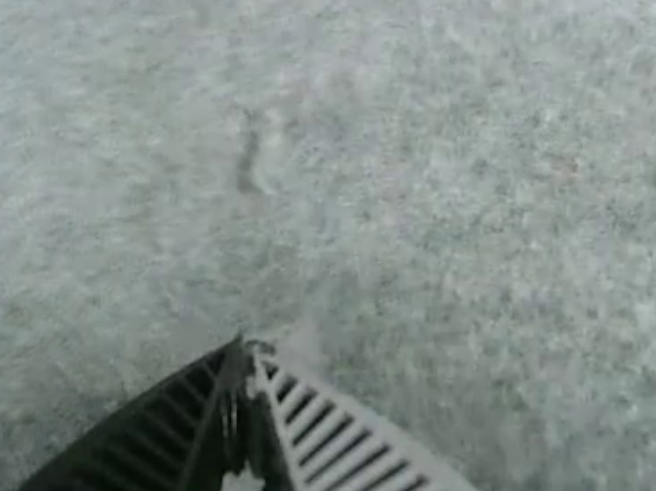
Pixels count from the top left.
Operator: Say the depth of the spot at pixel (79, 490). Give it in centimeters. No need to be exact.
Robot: around 10 cm
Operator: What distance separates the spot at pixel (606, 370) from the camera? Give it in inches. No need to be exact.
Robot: around 9 in
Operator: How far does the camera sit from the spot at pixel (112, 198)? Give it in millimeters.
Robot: around 274 mm
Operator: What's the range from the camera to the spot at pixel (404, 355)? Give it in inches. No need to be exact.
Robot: around 9 in
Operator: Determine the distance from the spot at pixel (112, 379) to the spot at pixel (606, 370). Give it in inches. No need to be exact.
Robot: around 5 in
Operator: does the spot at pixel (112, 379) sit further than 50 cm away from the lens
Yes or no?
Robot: no
